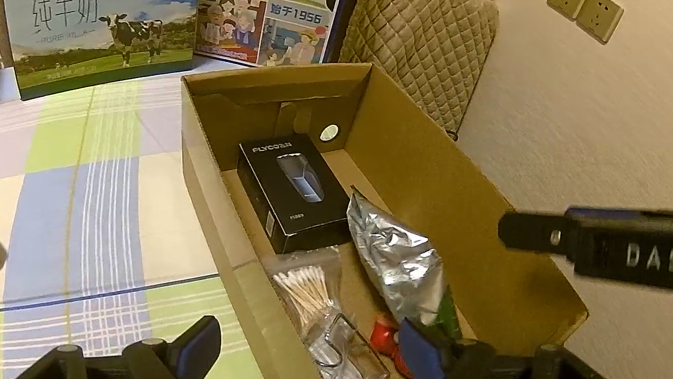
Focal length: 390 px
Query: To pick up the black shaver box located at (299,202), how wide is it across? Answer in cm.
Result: 8.6 centimeters.
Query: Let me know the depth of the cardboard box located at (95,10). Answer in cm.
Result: 39.2 centimeters.
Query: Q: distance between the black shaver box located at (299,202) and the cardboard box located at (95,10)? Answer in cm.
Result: 37.4 centimeters.
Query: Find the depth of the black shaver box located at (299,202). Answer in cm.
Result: 36.1 centimeters.
